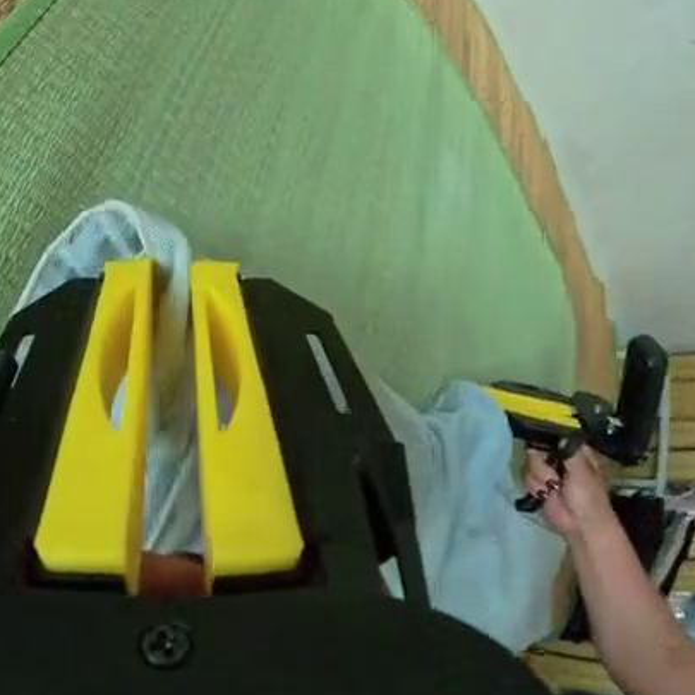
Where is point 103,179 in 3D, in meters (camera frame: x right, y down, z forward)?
(-0.128, -0.091, 0.224)

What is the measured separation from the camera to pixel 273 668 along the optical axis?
5.1 centimetres

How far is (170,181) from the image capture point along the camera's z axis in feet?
0.842

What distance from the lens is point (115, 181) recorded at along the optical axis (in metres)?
0.230

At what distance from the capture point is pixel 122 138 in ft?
0.761

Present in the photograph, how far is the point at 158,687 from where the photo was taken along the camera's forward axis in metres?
0.045

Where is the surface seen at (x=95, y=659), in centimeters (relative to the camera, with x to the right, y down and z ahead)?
(-2.6, 3.8, 4.5)

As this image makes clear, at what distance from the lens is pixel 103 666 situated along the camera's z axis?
1.76 inches

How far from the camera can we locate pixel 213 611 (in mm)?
54

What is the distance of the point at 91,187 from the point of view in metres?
0.217

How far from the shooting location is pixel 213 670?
49 millimetres
